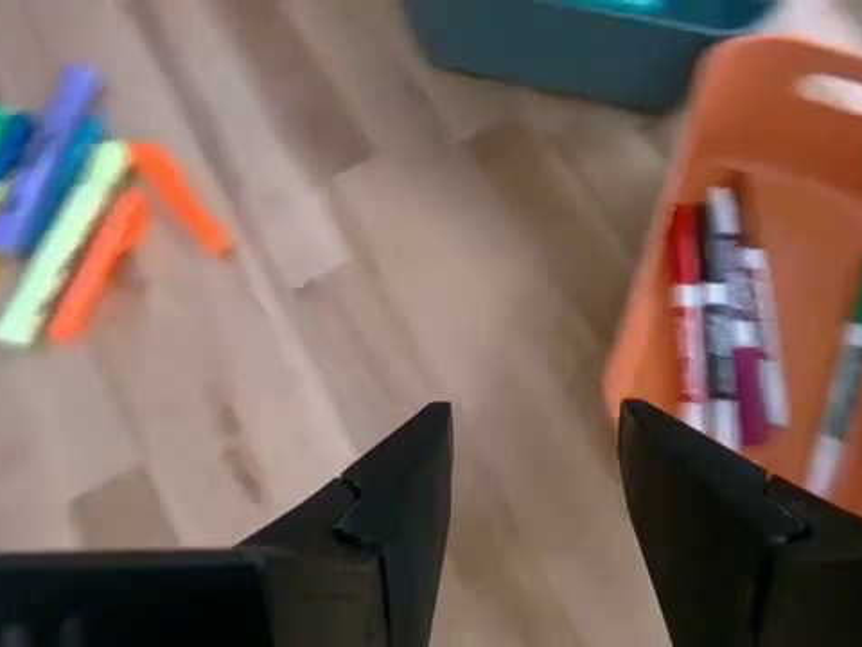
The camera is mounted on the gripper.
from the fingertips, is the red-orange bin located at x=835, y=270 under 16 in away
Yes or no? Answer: Yes
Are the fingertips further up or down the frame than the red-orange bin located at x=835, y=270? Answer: Down
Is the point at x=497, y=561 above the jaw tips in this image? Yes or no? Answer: No
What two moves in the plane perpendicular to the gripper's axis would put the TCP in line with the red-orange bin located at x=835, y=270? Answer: Right 6.9 in; down 1.0 in
